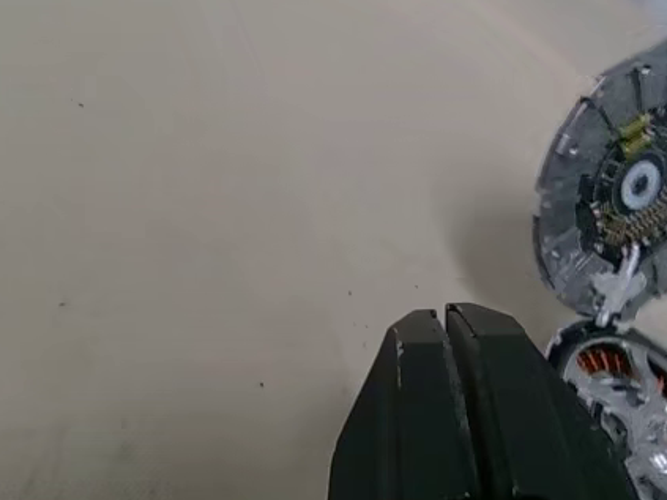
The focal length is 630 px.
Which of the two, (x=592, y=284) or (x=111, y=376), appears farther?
(x=592, y=284)

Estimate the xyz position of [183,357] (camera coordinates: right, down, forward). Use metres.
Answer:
(-0.034, 0.024, 0.142)

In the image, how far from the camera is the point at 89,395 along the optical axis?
128 millimetres

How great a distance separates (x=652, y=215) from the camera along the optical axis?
189 mm

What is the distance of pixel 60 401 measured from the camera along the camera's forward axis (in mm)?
125

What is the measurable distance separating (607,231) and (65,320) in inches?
6.05

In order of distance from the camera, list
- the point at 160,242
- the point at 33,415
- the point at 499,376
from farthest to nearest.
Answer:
the point at 160,242
the point at 33,415
the point at 499,376

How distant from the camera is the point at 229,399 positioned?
5.55 inches

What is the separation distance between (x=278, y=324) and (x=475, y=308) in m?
0.080

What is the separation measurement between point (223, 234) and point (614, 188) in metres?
0.117

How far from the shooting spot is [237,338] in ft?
0.500

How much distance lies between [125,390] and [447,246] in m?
0.126

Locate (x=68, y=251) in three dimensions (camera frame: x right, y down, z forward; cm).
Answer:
(-6.0, 0.0, 14.5)

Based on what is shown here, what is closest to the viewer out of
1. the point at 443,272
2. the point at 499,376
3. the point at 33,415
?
the point at 499,376

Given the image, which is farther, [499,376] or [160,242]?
[160,242]

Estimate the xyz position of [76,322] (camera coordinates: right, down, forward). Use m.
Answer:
(-0.055, 0.016, 0.136)

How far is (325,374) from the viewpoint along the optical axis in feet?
0.522

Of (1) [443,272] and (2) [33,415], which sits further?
(1) [443,272]

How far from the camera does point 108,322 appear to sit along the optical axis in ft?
0.457

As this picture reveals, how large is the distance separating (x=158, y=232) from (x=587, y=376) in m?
0.123

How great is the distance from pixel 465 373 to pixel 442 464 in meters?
0.016

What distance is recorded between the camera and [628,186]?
185mm

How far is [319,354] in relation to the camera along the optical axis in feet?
0.534
